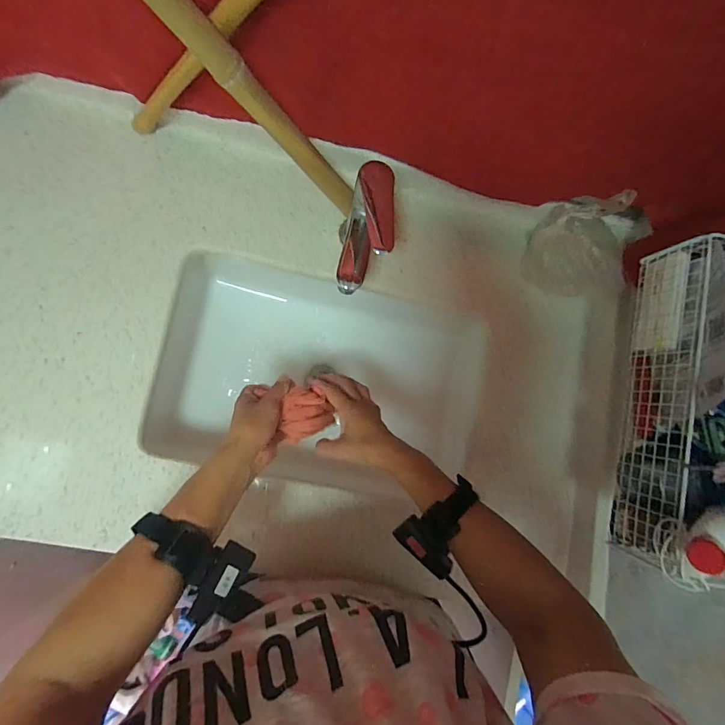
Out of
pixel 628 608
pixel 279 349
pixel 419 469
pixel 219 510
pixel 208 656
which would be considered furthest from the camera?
pixel 279 349

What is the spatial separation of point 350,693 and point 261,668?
0.07 m

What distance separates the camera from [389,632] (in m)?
0.30

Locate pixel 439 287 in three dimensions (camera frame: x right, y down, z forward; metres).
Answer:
(0.119, -0.117, 0.624)

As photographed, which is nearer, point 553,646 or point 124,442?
point 553,646

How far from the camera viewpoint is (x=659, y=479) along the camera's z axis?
0.38 m

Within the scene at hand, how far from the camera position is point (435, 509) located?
44.9 centimetres

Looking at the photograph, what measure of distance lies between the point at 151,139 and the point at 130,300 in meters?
0.23

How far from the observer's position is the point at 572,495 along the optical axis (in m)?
0.60

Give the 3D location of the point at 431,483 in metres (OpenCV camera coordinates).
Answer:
(0.075, 0.133, 0.440)

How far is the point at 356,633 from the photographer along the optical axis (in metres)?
0.31

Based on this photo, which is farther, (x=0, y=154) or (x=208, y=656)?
(x=0, y=154)

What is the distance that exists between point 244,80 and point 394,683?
529 millimetres

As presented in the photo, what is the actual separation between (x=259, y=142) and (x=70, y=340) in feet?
1.24

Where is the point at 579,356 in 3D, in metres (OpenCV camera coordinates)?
(0.338, -0.010, 0.626)

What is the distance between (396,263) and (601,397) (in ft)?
1.20

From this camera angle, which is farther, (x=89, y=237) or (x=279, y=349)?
(x=279, y=349)

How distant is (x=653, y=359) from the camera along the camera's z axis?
1.349 ft

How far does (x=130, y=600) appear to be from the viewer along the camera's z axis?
316 mm

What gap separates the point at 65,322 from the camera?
1.751 ft

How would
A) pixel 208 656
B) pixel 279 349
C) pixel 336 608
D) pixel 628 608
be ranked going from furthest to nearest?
1. pixel 279 349
2. pixel 628 608
3. pixel 336 608
4. pixel 208 656

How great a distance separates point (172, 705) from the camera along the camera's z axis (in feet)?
0.86

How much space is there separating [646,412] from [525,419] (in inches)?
8.86
